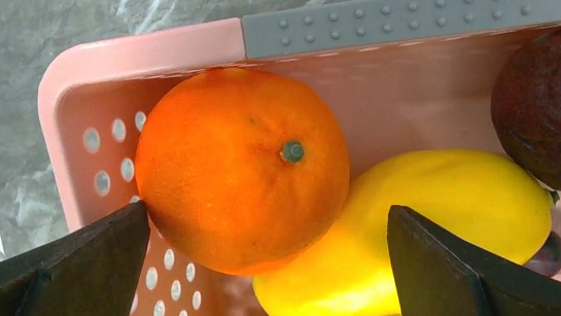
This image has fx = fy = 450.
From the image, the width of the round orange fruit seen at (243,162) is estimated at 66 millimeters.
